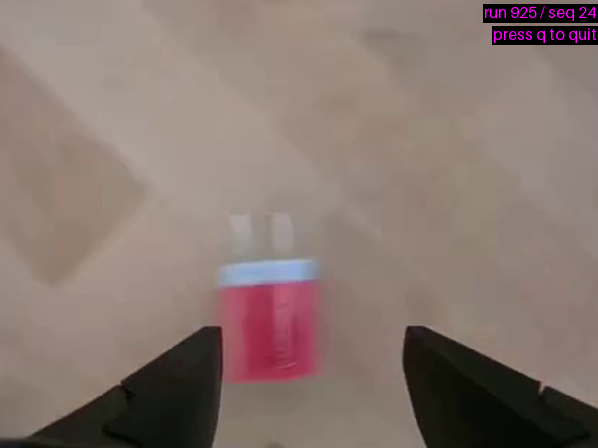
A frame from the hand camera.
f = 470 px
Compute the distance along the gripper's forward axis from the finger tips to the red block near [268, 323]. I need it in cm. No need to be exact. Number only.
3
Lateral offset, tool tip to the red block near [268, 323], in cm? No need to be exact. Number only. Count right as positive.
-1
